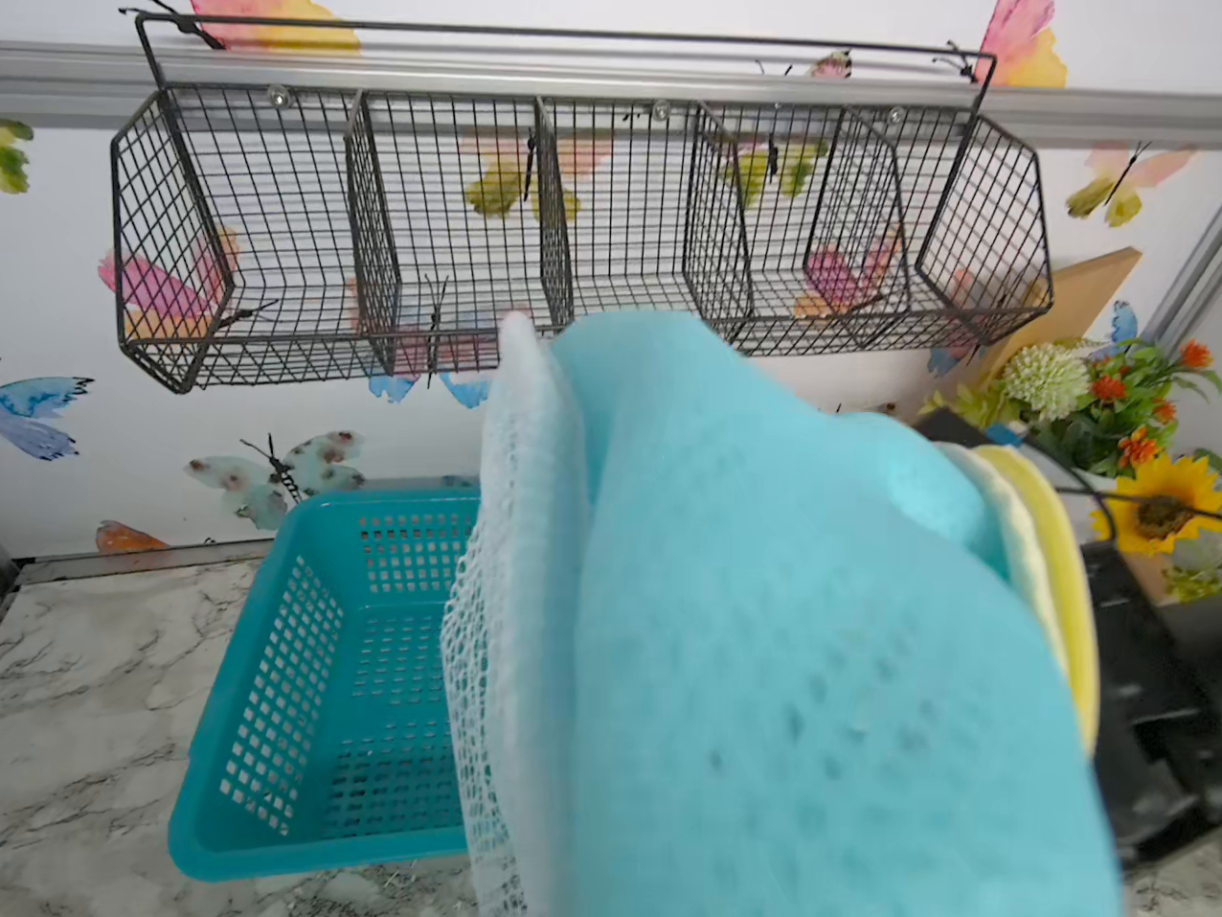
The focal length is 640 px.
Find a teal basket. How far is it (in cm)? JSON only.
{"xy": [319, 781], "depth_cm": 47.0}
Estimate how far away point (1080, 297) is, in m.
0.556
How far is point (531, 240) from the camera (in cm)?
51.9
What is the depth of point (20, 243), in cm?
43.6
